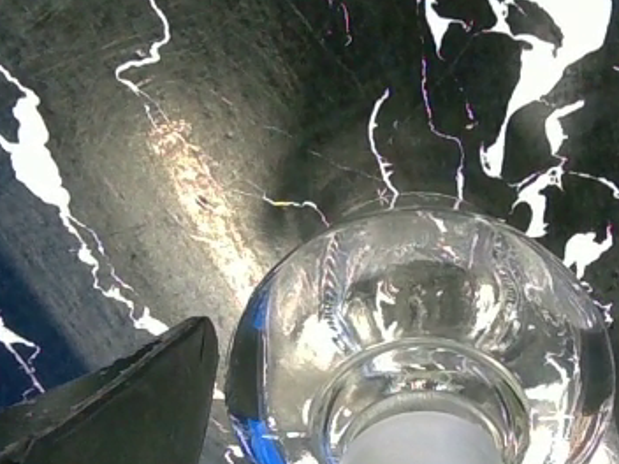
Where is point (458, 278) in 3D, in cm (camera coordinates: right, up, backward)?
(2.6, -0.8, -11.9)

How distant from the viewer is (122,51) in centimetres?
16.5

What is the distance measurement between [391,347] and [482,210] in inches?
2.46

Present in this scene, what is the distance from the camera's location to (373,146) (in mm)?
165

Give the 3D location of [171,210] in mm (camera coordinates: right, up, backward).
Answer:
(-34, 5, -179)

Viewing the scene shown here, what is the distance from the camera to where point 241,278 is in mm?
184

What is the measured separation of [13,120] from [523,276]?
0.13 m

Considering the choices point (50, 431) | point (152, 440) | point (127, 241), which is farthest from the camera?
point (127, 241)

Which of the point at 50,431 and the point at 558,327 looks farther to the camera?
the point at 558,327

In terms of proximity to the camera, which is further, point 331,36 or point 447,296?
point 331,36

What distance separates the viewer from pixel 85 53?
167 mm

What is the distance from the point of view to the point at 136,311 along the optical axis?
19.2cm

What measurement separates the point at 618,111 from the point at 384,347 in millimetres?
84

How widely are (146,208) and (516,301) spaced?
0.10m

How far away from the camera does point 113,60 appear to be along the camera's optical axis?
0.545ft

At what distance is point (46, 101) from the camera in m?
0.17

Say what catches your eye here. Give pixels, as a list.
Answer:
- clear round-bottomed glass flask (419,343)

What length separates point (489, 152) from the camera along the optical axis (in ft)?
0.53
